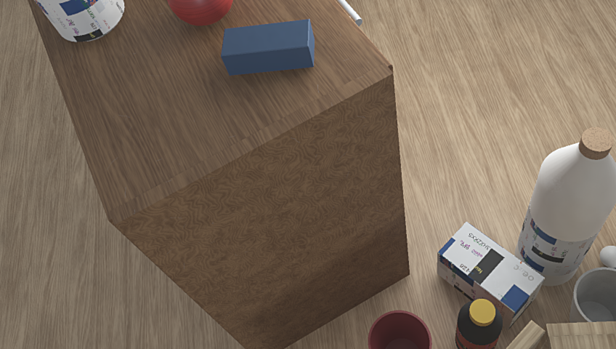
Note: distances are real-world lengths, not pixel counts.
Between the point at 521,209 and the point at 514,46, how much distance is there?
1.110ft

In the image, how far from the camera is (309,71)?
49.8cm

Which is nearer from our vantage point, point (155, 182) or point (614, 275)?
point (155, 182)

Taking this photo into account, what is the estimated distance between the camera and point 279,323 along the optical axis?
0.77 meters

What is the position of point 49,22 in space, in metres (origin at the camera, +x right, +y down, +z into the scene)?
(-0.269, -0.158, 0.597)

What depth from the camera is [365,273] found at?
2.556ft

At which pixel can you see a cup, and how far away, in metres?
(594, 297), 0.789 metres

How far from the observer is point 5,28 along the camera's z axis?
1356 millimetres

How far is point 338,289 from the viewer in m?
0.78

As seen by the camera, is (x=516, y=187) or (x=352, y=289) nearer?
(x=352, y=289)

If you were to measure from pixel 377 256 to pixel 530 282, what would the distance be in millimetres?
203

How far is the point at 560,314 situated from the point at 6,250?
0.92m

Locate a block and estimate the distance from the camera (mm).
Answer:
(268, 47), 485 mm

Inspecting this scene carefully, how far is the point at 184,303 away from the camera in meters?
0.91

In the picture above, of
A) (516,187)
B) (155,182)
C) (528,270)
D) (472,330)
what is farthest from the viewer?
(516,187)

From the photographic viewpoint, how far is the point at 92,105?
1.721 ft

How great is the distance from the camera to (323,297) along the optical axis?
0.77 metres

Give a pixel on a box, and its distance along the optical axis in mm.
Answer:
(488, 273), 769 mm

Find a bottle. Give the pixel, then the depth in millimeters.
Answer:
(478, 326), 700 millimeters

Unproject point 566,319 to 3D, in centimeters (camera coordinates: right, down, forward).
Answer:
(36.0, 20.1, 79.7)

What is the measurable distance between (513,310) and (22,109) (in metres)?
1.03
